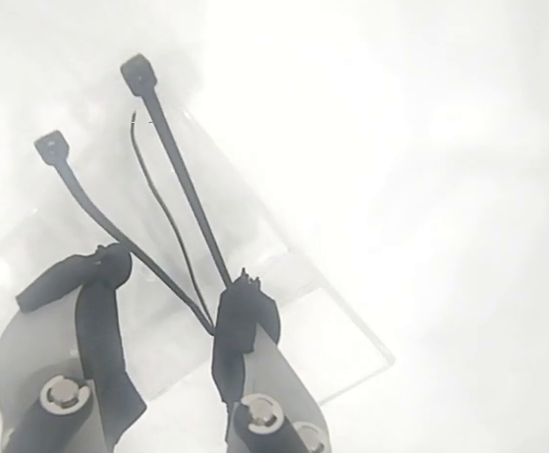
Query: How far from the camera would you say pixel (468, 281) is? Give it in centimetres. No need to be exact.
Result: approx. 18 cm
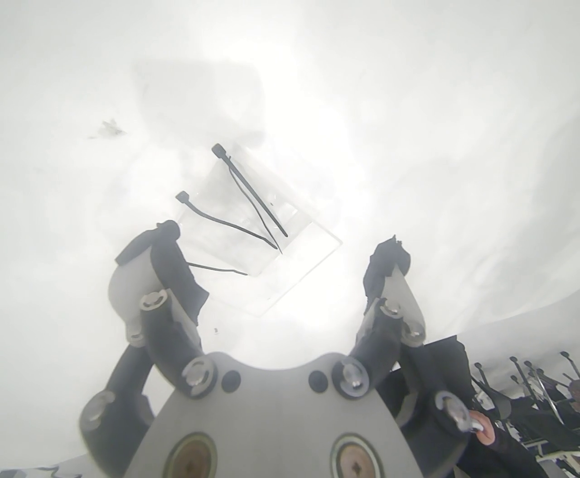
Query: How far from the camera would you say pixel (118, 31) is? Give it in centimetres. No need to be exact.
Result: approx. 10 cm
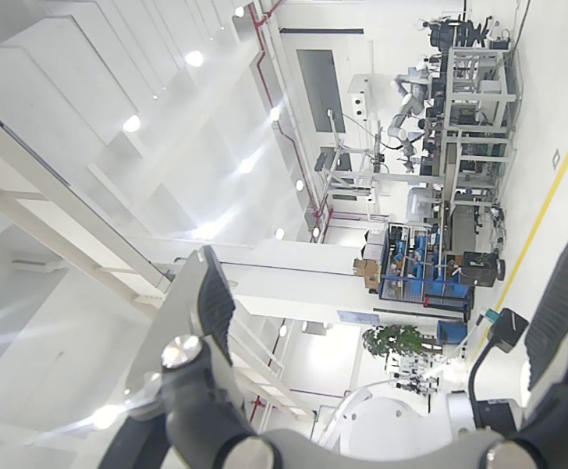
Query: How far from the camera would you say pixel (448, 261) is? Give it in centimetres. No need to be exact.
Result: approx. 474 cm
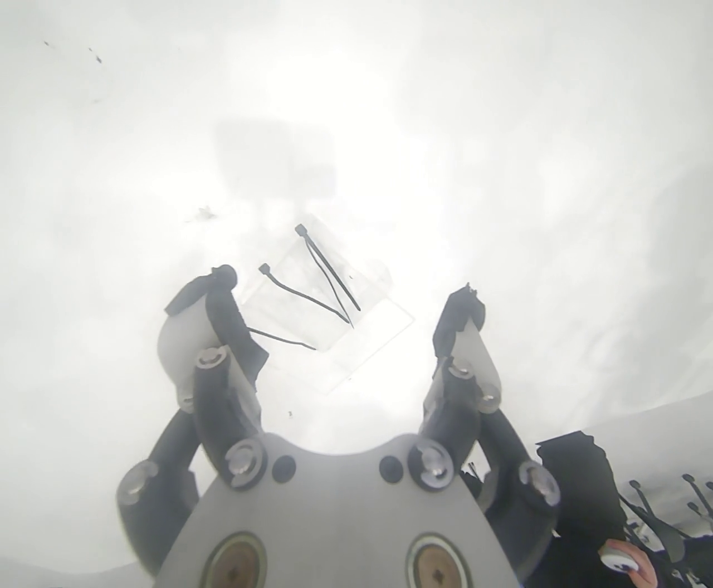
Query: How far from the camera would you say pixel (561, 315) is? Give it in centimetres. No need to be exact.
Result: approx. 23 cm
